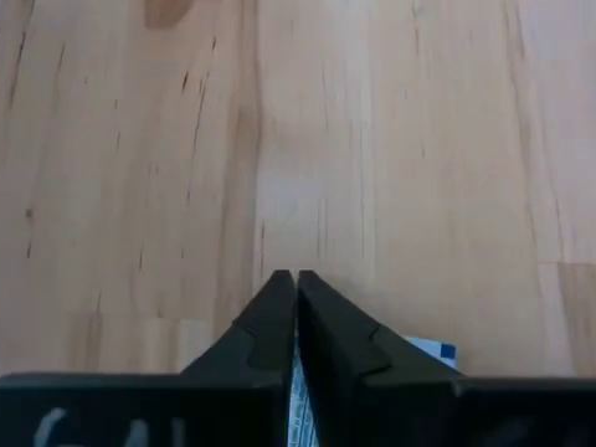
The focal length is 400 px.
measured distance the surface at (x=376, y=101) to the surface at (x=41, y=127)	104 mm.
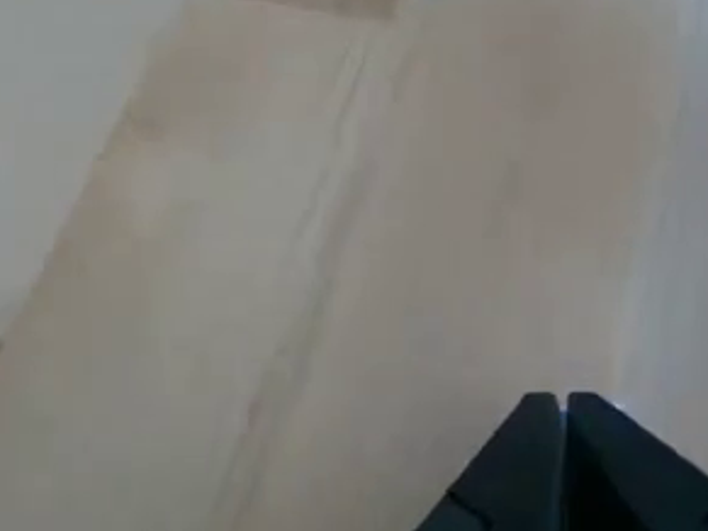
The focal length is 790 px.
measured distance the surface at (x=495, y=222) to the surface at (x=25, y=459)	75 mm.
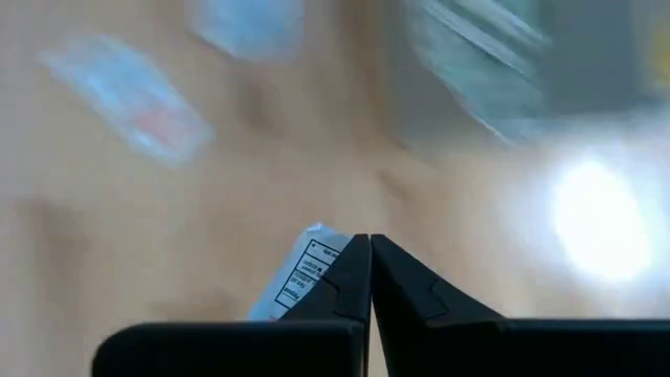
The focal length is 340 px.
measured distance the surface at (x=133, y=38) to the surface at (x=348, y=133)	130 mm.
